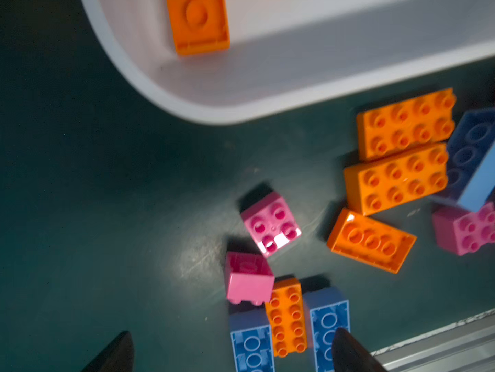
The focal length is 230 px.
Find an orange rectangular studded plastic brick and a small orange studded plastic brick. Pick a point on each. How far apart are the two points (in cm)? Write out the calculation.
Orange rectangular studded plastic brick: at (406, 176), depth ≈ 16.4 cm
Small orange studded plastic brick: at (413, 122), depth ≈ 16.4 cm
Offset in the image plane ≈ 3.7 cm
Depth offset = 16.4 - 16.4 = 0.0 cm
Straight-line distance = √(offset in the image plane² + depth offset²) = √(3.7² + 0.0²) = 3.7 cm
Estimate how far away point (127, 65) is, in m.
0.088
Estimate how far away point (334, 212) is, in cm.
18.8
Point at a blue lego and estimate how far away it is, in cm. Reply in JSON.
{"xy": [491, 132], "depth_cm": 15.8}
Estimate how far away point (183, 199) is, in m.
0.172
